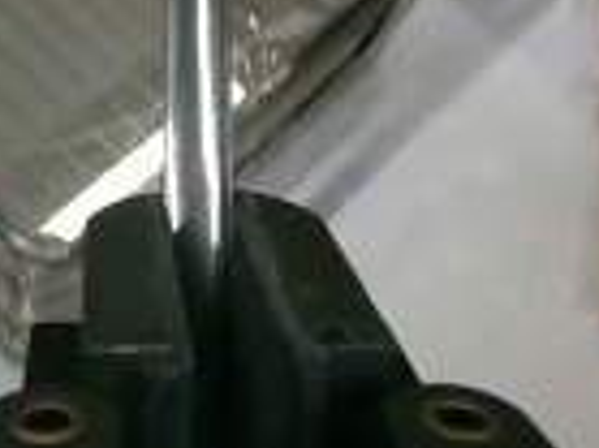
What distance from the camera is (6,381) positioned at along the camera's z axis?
22.2 centimetres

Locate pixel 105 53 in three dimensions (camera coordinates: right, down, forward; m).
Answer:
(-0.057, -0.050, 0.267)

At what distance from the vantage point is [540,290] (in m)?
0.28

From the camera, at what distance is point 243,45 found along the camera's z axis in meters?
0.28

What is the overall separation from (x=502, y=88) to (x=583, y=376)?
3.58 inches

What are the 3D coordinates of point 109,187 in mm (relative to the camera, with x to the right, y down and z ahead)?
(-52, -10, 249)

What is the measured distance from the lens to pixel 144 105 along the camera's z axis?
26.4 centimetres

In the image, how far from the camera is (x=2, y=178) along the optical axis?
24.1cm

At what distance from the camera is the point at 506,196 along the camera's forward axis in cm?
28.8

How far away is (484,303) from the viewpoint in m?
0.27

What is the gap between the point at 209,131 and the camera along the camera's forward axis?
0.319ft

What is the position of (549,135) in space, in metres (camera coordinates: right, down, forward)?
(0.073, -0.027, 0.302)

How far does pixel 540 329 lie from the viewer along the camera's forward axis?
10.73 inches
